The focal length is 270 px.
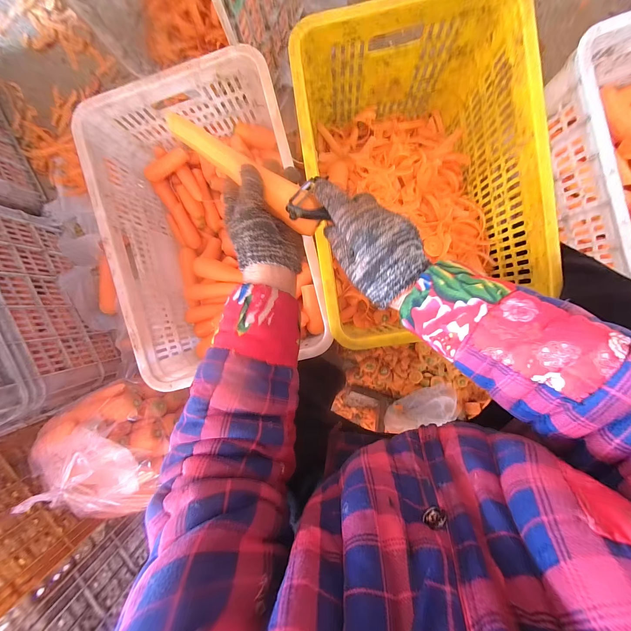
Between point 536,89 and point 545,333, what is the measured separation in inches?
16.73

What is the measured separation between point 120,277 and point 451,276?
52.7cm

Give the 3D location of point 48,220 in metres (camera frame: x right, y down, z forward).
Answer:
(-0.759, -0.270, 0.757)

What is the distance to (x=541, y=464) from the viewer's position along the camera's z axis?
175 mm

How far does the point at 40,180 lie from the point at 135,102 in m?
0.605

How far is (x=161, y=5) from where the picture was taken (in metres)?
0.647

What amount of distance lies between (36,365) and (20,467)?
7.88 inches

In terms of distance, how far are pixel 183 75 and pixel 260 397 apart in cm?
56.2

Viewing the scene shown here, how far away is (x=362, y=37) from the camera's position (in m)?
0.444

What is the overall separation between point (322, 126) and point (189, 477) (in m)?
0.745

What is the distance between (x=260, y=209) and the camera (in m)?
0.267

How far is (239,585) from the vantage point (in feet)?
0.503

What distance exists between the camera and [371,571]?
143mm

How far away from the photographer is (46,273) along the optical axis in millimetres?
696

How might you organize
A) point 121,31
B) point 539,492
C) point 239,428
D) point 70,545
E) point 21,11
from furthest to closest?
point 21,11 → point 121,31 → point 70,545 → point 239,428 → point 539,492

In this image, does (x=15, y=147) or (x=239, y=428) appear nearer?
(x=239, y=428)

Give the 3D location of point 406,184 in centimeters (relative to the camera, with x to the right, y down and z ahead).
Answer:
(19.6, -28.3, 57.4)

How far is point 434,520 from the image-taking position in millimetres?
177

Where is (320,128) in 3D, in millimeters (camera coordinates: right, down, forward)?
(12, -458, 652)

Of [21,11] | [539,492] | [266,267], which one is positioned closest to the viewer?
[539,492]

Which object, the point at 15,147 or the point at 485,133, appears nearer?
the point at 485,133

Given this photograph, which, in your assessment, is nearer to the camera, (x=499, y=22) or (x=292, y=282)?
(x=292, y=282)

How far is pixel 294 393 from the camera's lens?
0.280 m
